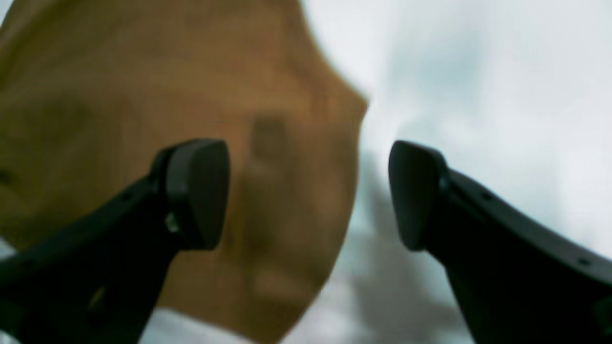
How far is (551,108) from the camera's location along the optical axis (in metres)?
0.13

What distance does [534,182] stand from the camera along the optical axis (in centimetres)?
13.4

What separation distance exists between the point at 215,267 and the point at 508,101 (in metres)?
0.20

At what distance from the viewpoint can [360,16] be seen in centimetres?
16.2

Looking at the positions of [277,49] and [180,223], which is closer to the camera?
[180,223]

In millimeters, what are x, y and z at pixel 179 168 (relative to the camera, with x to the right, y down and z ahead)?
(-35, -1, 72)

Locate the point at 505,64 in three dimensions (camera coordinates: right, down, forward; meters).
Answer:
(0.107, -0.058, 0.140)

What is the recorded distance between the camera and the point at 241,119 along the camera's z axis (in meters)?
0.18

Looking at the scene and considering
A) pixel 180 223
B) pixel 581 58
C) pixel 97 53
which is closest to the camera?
pixel 180 223

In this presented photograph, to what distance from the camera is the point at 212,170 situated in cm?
8.7

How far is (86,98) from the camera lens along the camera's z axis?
0.683ft

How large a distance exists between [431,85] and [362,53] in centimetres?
4.5

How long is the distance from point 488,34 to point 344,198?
4.76 inches

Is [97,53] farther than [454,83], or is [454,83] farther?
[97,53]

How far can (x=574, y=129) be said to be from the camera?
0.427 feet

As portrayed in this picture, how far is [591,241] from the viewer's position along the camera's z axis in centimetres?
12.6

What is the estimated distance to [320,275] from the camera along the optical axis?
0.16 metres

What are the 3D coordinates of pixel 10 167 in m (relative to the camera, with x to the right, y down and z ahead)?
(-0.266, -0.004, 0.231)

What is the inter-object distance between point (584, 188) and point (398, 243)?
0.09 m

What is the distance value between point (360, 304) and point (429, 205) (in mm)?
107

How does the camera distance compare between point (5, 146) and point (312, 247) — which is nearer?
point (312, 247)

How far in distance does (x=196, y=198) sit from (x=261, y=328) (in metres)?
0.13

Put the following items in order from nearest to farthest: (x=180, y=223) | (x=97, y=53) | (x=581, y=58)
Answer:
(x=180, y=223)
(x=581, y=58)
(x=97, y=53)
